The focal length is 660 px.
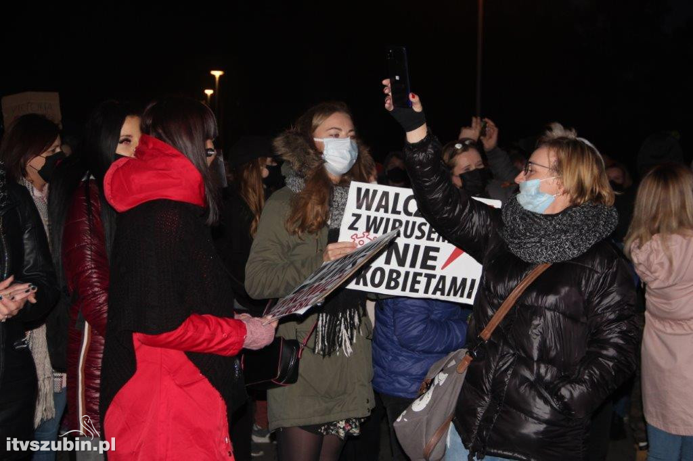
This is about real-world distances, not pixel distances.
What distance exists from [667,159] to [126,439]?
6.38 meters

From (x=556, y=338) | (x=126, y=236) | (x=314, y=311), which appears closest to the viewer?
(x=126, y=236)

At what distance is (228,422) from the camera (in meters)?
2.81

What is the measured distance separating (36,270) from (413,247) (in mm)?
2061

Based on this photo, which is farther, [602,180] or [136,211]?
[602,180]

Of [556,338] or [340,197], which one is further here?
[340,197]

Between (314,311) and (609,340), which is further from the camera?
(314,311)

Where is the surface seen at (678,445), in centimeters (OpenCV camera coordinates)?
(214, 139, 428)

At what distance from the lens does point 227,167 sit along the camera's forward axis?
7.06 meters

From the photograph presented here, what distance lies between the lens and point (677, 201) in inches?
170

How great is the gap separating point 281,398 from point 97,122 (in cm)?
175

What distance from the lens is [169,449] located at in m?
2.51

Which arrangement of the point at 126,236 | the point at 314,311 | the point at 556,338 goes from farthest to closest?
the point at 314,311, the point at 556,338, the point at 126,236

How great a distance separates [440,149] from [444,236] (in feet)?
1.60

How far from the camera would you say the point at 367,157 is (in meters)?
4.21

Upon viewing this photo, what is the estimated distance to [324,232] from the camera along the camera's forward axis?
3.85 m

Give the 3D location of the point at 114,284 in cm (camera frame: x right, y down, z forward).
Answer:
(-89, 21, 253)

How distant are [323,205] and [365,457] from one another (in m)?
1.96

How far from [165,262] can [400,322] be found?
1.84 metres

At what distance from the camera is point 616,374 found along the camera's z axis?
2.91 meters

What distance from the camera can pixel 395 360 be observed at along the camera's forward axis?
13.3ft

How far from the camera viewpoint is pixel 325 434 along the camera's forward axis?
3.69 m

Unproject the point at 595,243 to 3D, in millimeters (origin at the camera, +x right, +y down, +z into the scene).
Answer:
(1146, 58, 3062)
